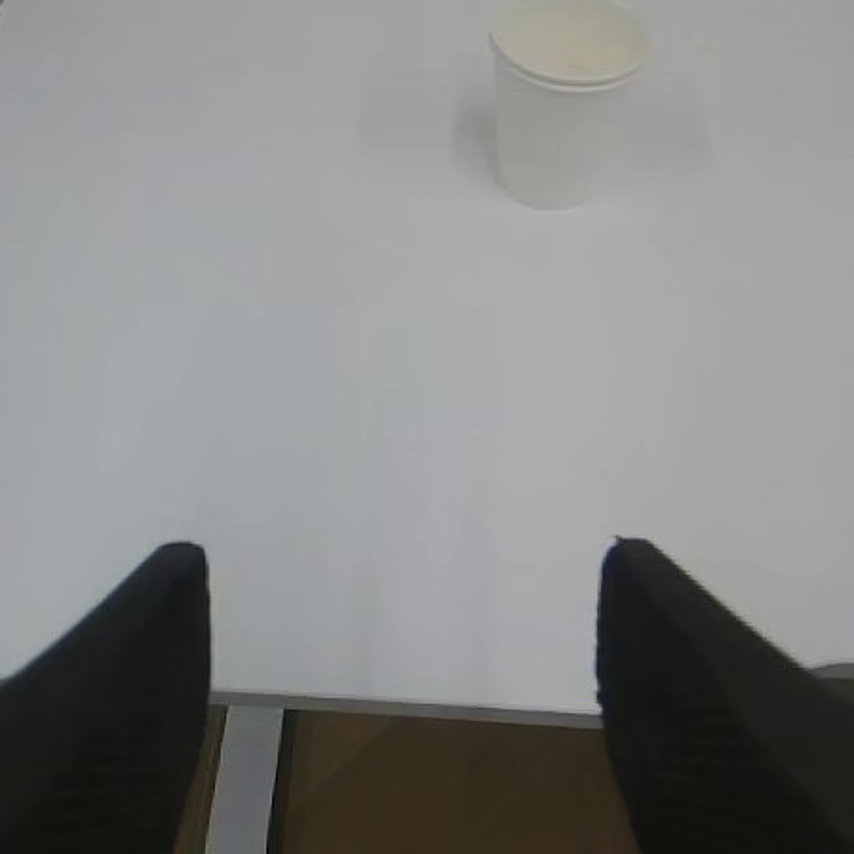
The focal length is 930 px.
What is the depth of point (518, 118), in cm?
45.0
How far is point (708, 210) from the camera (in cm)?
48.9
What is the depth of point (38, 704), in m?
0.083
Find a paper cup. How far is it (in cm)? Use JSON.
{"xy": [569, 46], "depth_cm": 46.7}
